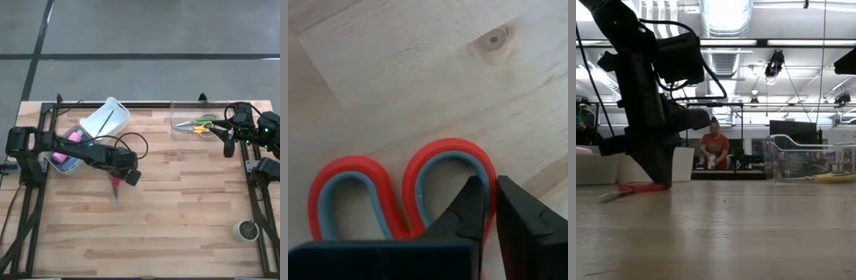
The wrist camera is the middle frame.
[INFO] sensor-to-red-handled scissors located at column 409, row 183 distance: 96 millimetres.
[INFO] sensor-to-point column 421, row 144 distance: 100 millimetres.
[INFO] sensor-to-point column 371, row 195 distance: 98 millimetres.
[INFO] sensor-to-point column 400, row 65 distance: 96 millimetres.
